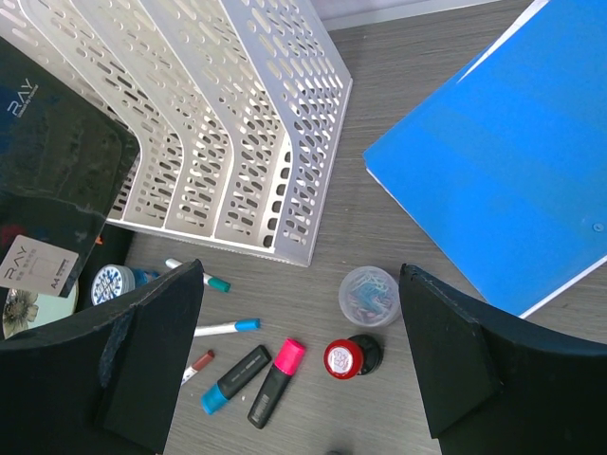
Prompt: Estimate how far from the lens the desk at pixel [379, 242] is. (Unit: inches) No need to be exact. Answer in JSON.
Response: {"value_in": 17}

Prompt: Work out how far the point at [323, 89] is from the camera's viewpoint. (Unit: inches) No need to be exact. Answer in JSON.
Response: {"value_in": 17}

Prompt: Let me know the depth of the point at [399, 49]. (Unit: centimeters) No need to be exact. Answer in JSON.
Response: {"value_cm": 47}

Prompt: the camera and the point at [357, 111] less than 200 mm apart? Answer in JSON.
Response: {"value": false}

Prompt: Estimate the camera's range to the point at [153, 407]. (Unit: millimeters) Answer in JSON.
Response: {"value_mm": 103}

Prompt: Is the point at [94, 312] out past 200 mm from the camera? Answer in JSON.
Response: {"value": false}

